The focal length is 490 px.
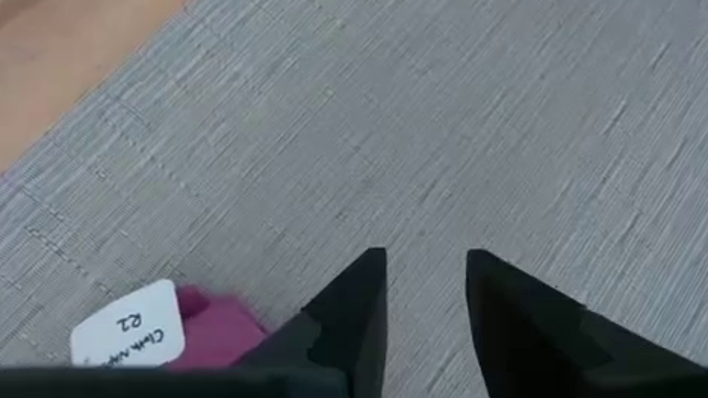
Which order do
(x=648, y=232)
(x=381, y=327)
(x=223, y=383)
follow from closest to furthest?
(x=223, y=383), (x=381, y=327), (x=648, y=232)

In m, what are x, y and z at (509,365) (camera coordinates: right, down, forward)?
(0.026, 0.028, 0.080)

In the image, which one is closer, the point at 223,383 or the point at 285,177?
the point at 223,383

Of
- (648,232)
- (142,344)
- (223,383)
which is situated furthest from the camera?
(648,232)

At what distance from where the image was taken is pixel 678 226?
0.26 meters

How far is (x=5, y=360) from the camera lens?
0.21m

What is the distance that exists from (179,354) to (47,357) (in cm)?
5.5

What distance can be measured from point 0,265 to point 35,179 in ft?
0.13

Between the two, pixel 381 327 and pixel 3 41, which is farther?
pixel 3 41

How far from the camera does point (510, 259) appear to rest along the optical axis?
245 millimetres

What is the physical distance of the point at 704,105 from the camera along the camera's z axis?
0.28 meters

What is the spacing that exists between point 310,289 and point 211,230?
53 mm

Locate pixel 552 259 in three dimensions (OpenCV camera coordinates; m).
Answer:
(0.104, 0.031, 0.248)

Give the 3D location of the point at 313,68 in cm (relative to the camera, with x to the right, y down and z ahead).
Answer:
(-2.0, -6.6, 24.8)

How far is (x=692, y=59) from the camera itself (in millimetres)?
278

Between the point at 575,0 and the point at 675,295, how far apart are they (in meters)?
0.18

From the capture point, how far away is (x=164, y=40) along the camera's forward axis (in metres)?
0.24

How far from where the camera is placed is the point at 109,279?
0.22 m

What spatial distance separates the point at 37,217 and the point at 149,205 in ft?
0.15

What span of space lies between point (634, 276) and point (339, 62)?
19.3cm

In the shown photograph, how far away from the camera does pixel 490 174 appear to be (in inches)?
9.88

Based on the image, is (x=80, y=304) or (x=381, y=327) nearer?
(x=381, y=327)

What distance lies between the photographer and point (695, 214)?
263mm
